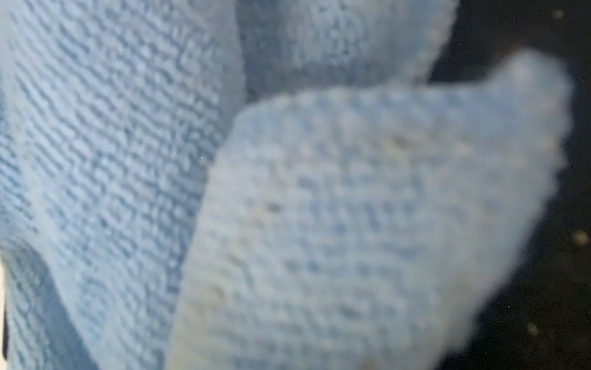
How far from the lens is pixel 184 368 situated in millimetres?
69

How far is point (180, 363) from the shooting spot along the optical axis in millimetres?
69

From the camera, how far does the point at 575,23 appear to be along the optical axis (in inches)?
2.92

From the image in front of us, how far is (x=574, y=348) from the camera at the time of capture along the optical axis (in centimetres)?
8.1

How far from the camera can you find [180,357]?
69mm

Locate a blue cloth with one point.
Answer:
(119, 60)

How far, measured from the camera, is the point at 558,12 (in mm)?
74

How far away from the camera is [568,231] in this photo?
79 mm
